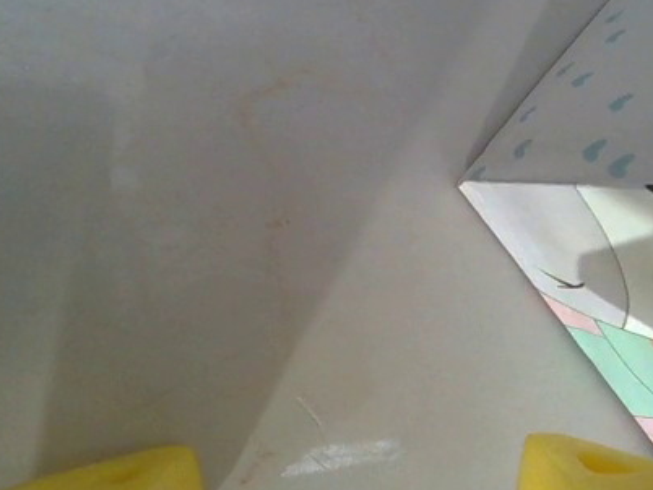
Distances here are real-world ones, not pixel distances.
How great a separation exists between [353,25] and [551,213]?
1.63 inches

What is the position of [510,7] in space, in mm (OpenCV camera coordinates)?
(33, -42, 111)

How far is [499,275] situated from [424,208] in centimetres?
2.1

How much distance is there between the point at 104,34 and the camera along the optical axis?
0.269 feet

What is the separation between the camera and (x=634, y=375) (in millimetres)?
114

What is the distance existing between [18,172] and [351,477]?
2.74 inches

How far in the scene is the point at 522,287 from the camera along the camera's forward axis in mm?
120

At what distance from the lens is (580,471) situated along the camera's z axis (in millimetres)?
77

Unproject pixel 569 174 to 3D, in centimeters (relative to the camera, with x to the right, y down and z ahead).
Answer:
(3.2, -0.9, 8.4)

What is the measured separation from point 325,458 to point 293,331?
2.2 centimetres

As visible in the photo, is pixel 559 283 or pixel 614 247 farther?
pixel 559 283

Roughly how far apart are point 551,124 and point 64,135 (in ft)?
0.232

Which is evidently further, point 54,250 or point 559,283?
point 559,283

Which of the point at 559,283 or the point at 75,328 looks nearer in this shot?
the point at 75,328

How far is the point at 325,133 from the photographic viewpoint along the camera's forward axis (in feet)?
0.321

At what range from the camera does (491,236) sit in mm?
115

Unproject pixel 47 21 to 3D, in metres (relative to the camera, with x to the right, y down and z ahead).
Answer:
(-0.035, -0.028, 0.079)

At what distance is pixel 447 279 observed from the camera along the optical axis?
0.112m

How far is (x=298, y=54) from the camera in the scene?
94 millimetres

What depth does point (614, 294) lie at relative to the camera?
96 millimetres

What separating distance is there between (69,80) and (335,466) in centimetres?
7.1
